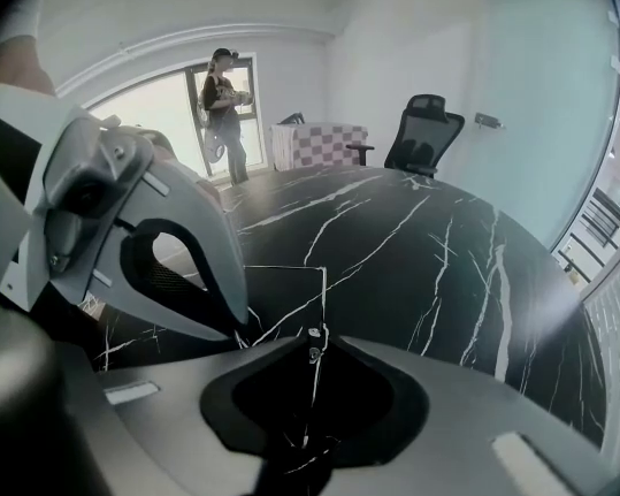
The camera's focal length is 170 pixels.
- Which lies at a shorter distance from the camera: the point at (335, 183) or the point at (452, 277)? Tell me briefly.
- The point at (452, 277) sits closer.
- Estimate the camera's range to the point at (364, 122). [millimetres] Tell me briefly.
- Somewhere near 1820 mm.
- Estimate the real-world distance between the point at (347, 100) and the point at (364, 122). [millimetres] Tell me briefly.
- Just about 468 mm.
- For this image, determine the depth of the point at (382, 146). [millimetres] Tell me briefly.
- 1712 mm from the camera.
